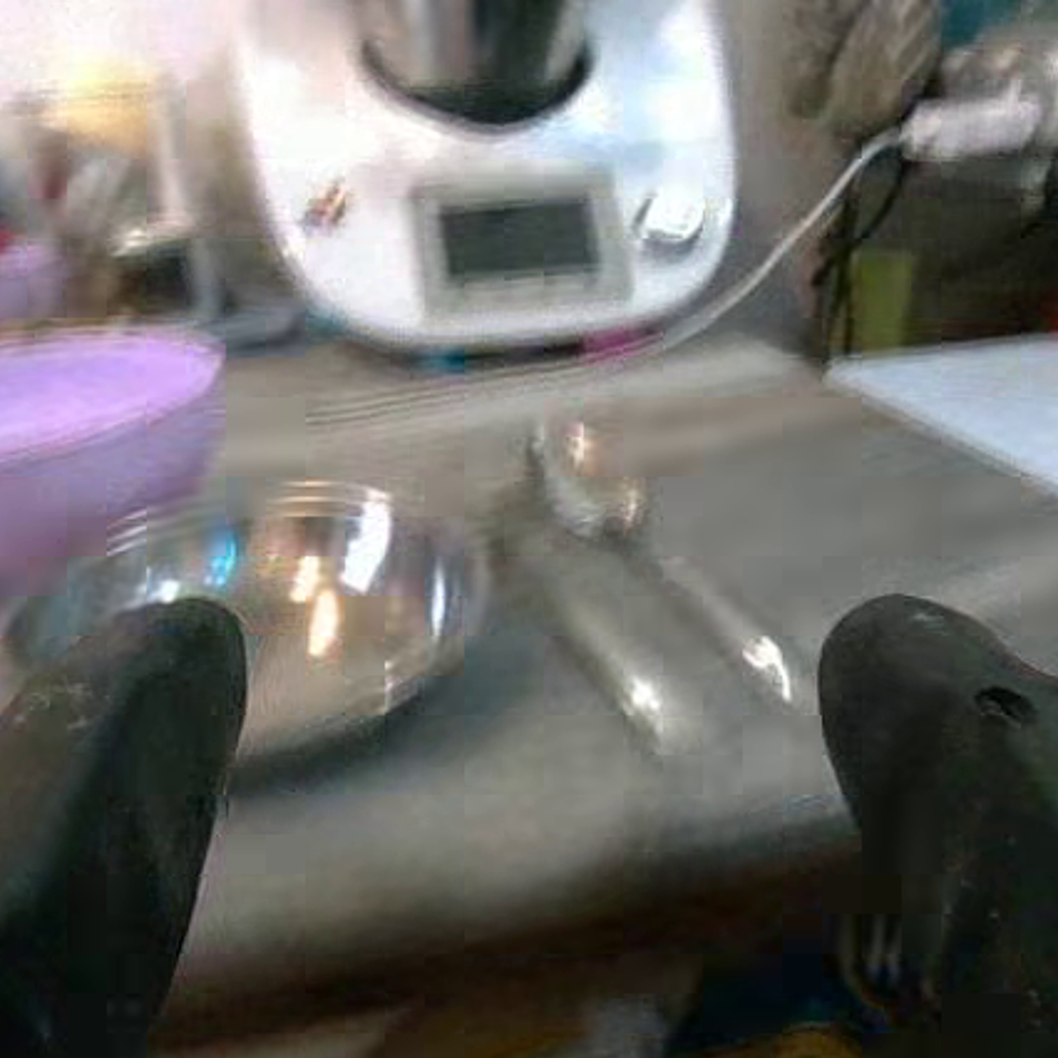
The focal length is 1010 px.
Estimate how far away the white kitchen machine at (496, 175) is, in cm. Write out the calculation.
Real size ≈ 29.6 cm
Edges: (247, 175), (736, 175)
Size in pixels = 736 − 247 = 489 px
Depth = focal length × real size ÷ size in pixels = 1010 × 29.6 ÷ 489 = 61.1 cm
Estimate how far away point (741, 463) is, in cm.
44.4
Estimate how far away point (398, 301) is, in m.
0.581
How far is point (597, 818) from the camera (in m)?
0.247
